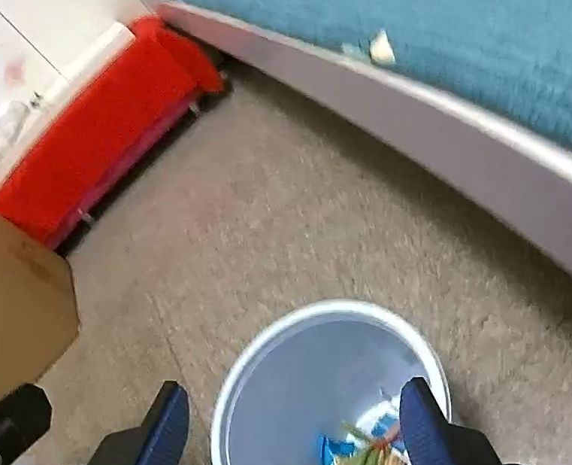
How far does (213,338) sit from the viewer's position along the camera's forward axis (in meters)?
0.90

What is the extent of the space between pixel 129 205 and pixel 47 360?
0.54 m

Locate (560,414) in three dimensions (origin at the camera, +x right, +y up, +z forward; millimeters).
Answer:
(359, -231, 494)

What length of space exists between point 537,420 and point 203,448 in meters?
0.57

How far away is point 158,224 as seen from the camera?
1245 millimetres

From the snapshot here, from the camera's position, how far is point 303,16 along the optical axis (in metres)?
0.52

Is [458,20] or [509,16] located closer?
[509,16]

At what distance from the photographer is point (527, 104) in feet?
0.89

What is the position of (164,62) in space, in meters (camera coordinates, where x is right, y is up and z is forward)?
(-0.360, 0.508, 1.286)

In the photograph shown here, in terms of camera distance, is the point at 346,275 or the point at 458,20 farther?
the point at 346,275

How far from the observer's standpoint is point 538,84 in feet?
0.87

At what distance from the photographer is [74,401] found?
103.9cm

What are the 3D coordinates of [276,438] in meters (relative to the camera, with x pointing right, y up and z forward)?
(-0.013, -0.249, 0.526)

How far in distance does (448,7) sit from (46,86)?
59.60 inches

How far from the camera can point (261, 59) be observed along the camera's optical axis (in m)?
0.77

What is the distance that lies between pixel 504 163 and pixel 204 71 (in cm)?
120.6

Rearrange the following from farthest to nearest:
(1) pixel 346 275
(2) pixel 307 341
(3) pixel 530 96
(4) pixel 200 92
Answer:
(4) pixel 200 92
(1) pixel 346 275
(2) pixel 307 341
(3) pixel 530 96

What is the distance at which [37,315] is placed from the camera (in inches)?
43.85

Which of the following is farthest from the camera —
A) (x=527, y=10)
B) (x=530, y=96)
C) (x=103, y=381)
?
(x=103, y=381)

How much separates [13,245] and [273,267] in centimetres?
80.2

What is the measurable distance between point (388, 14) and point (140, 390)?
86.6 cm

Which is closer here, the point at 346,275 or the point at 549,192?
the point at 549,192

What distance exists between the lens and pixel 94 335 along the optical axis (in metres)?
1.14
